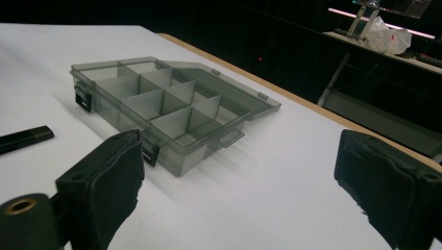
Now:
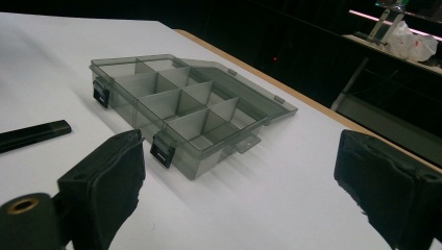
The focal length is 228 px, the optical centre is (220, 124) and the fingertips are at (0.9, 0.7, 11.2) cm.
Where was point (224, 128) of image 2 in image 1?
[209, 125]
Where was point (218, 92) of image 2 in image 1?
[201, 91]
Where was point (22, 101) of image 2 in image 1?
[0, 109]
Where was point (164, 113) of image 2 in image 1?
[148, 113]
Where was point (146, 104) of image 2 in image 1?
[129, 106]
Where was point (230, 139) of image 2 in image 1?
[214, 134]
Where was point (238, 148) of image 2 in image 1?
[222, 144]
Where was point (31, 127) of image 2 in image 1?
[12, 134]
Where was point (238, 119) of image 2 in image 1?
[221, 116]
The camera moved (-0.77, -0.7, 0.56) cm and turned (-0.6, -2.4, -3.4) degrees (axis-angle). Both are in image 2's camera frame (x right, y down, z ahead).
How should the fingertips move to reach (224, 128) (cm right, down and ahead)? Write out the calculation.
Match in image 1: (209, 125)
Lens distortion: small
With the camera's turn undone = (209, 125) rotated by (0.6, 2.4, 3.4) degrees = (219, 122)
Parallax in y = 122 - 128 = -6 px, too small to triangulate
Depth by eye: about 25.7 cm
Right of the camera = (x - centre x) * depth / focal length = (224 - 220) * 25.7 / 228 = 0.5 cm
Down from the camera = (y - centre y) * depth / focal length = (128 - 124) * 25.7 / 228 = 0.5 cm
From the fingertips = (right, down, depth) - fingertips = (0.5, 0.5, 25.7) - (0.9, 0.7, 11.2) = (-0.4, -0.2, 14.5) cm
Between the fingers? no
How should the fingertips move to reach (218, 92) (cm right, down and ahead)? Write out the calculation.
Match in image 1: (201, 91)
Lens distortion: small
With the camera's turn undone = (201, 91) rotated by (0.6, 2.4, 3.4) degrees = (213, 88)
Parallax in x = 213 - 218 = -5 px, too small to triangulate
Depth by eye: about 33.0 cm
Right of the camera = (x - centre x) * depth / focal length = (218 - 220) * 33.0 / 228 = -0.3 cm
Down from the camera = (y - centre y) * depth / focal length = (92 - 124) * 33.0 / 228 = -4.6 cm
From the fingertips = (right, down, depth) - fingertips = (-0.3, -4.6, 33.0) - (0.9, 0.7, 11.2) = (-1.2, -5.3, 21.8) cm
Between the fingers? no
